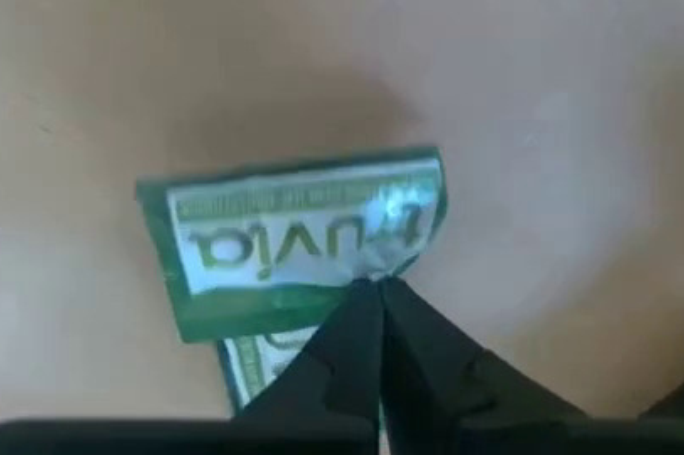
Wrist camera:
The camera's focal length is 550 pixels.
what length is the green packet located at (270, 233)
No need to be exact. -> ~5 centimeters.
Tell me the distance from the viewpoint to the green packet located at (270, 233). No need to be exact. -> ~9 centimeters.
